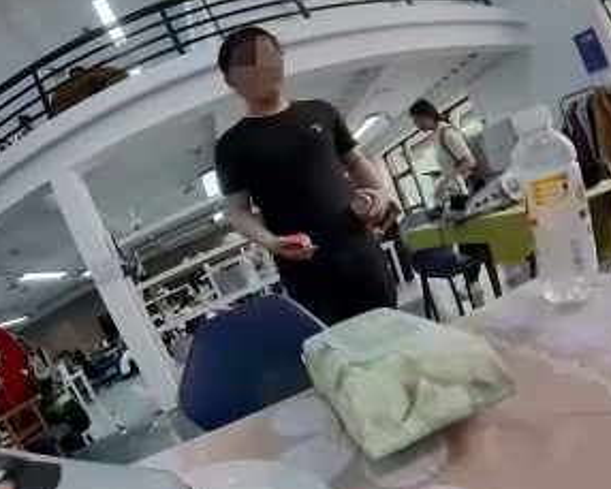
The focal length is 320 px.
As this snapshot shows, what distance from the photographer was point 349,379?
0.603 ft

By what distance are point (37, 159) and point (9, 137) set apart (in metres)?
0.69

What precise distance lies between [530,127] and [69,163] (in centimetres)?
301.8

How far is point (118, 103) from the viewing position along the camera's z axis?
244.3 cm

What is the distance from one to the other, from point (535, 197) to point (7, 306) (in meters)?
5.58

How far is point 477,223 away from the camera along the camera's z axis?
1435 mm

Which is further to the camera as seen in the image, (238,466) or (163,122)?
(163,122)

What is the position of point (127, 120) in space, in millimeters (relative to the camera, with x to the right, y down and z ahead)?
(-1411, -1098, 2501)

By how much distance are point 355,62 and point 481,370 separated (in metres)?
3.51

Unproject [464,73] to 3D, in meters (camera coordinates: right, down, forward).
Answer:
(2.160, -2.432, 4.339)

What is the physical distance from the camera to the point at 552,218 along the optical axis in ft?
0.95

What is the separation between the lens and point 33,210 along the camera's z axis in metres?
2.52

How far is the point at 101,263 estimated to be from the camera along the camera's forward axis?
232.6cm

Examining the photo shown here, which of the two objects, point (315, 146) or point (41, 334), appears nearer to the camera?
point (315, 146)

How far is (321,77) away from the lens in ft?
10.55

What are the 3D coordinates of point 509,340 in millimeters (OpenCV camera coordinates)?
(192, 77, 270)

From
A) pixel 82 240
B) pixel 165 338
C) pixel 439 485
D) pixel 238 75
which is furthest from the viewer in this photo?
pixel 165 338

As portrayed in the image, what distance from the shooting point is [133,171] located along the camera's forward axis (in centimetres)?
325.0

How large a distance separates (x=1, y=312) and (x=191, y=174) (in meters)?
3.43

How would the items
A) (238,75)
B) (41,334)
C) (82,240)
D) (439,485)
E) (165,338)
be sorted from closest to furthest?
(439,485) → (238,75) → (82,240) → (165,338) → (41,334)

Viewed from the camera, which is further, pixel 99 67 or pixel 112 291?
pixel 99 67

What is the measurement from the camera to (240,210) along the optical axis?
1016 mm

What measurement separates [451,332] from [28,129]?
380.8 cm
